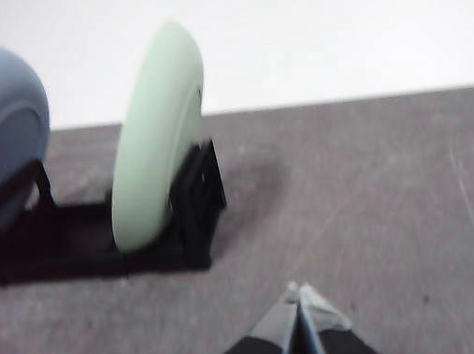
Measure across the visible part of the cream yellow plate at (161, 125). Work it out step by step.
True span: about 17.2 cm
Edge pixels: (125, 251), (190, 35)
Apparent span = sqrt((190 - 125)^2 + (251 - 35)^2) = 226 px
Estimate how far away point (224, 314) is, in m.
0.314
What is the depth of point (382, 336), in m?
0.279
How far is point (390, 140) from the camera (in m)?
0.563
